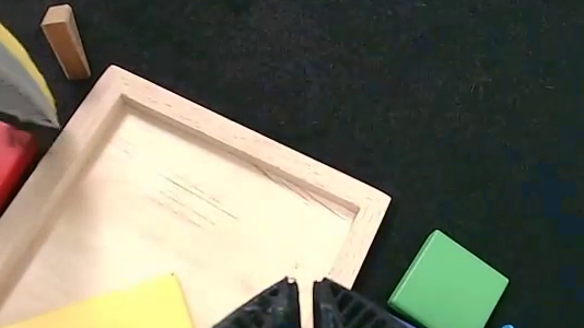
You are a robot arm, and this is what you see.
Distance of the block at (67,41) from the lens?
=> Depth: 18 cm.
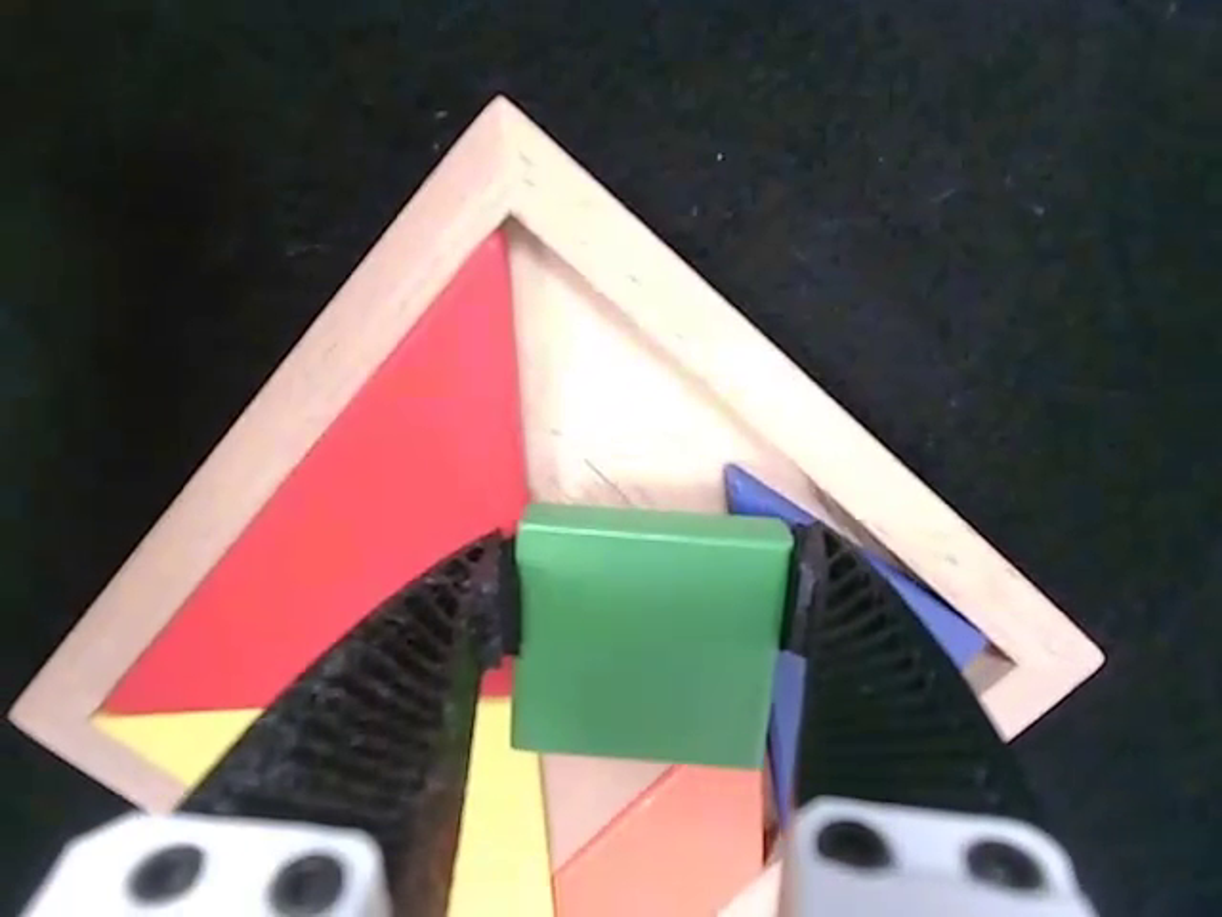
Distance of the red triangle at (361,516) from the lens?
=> Depth: 12 cm.
